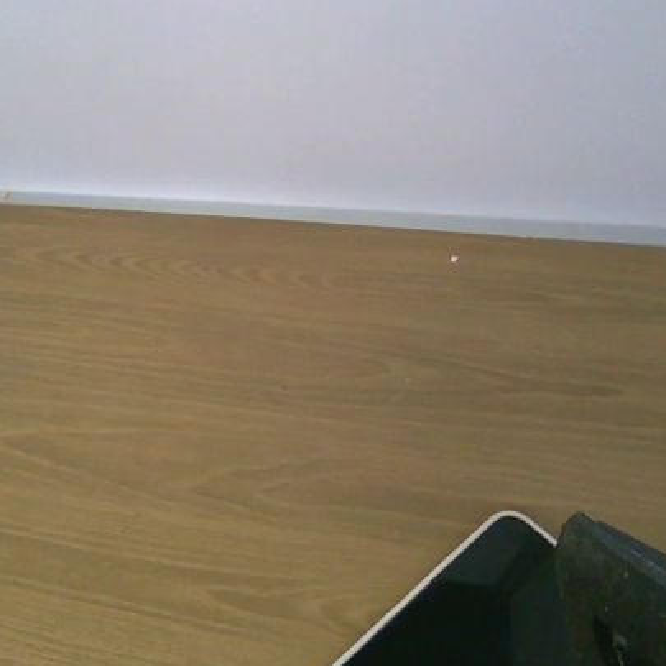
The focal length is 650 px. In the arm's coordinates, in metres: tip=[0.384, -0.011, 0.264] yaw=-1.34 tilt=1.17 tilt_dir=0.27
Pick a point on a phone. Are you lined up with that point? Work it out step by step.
Phone: pixel (471, 652)
Where the gripper would land if lowered straight down: below the image
Gap right in the image ≈ 0.079 m
Gap up in the image ≈ 0.047 m
Image right, in the arm's axes = (cos(yaw), sin(yaw)) = (cos(-1.34), sin(-1.34)) = (0.229, -0.973)
Image up, in the arm's axes = (-sin(yaw), cos(yaw)) = (0.973, 0.229)
Move = gap right * image right + gap up * image up = 0.079 * (0.229, -0.973) + 0.047 * (0.973, 0.229) = (0.064, -0.066) m
New position = tip + move = (0.384, -0.011) + (0.064, -0.066) = (0.448, -0.077) m
Distance to move = sqrt(0.064^2 + (-0.066)^2) = 0.092 m
Lined up (within 0.02 m)? 0.092 >= 0.02, so no
